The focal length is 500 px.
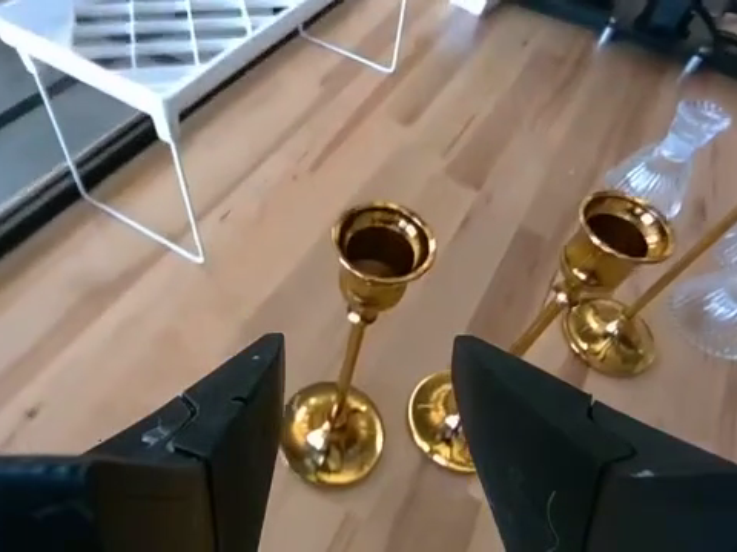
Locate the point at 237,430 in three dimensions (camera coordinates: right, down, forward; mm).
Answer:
(-18, 21, 67)

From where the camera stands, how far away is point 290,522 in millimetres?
284

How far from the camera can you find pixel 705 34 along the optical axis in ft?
2.14

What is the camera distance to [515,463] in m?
0.08

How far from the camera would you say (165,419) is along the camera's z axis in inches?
2.59

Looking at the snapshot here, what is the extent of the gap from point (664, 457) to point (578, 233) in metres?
0.13

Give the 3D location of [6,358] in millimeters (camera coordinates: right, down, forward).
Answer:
(-243, 55, 311)

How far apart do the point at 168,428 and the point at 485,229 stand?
0.40 meters

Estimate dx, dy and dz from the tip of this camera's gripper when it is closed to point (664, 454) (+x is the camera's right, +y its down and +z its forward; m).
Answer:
(0.035, 0.002, -0.048)

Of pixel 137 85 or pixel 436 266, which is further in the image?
pixel 436 266

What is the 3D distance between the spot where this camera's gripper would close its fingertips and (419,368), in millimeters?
248

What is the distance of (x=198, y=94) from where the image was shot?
0.883 ft

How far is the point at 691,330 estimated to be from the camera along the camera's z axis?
0.40 meters

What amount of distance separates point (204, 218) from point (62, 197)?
0.12 metres

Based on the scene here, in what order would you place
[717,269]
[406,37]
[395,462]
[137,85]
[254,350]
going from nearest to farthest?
[254,350] → [137,85] → [395,462] → [717,269] → [406,37]

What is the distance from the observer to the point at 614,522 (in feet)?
0.19

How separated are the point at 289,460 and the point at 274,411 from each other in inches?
9.13

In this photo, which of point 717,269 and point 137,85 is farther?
point 717,269

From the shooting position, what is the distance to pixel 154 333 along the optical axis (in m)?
0.34

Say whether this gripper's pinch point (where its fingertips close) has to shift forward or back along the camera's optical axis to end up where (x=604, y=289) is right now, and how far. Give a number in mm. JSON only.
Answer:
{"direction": "forward", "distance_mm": 77}

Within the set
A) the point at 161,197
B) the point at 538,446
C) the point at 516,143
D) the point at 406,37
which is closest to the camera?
the point at 538,446

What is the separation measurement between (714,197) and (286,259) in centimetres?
41.1

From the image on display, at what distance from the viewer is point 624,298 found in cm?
41.2

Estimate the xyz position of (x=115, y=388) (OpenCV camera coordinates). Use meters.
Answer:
(-0.166, 0.074, 0.311)

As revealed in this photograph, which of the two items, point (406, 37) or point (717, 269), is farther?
point (406, 37)

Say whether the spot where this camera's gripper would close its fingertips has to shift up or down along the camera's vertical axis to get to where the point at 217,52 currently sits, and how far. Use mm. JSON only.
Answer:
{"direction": "up", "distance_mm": 154}

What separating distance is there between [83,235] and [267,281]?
15.3cm
